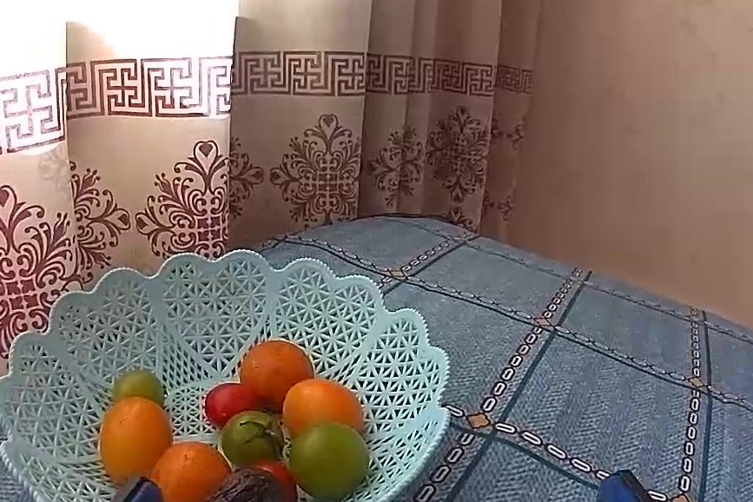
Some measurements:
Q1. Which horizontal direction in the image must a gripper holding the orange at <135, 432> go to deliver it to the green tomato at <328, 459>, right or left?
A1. right

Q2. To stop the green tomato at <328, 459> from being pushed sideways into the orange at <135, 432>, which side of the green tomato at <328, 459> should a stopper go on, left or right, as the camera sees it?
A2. left

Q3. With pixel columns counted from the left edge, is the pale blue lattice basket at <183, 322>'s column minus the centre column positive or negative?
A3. negative

